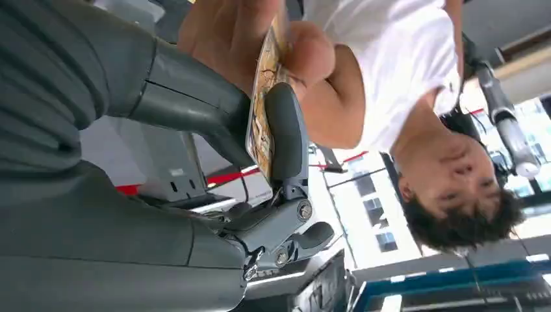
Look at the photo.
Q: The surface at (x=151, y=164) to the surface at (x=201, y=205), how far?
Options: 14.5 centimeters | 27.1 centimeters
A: 27.1 centimeters
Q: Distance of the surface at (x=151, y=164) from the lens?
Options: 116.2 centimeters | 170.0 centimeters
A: 116.2 centimeters
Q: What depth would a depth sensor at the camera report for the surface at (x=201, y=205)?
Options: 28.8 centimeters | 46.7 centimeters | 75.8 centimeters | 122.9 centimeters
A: 122.9 centimeters
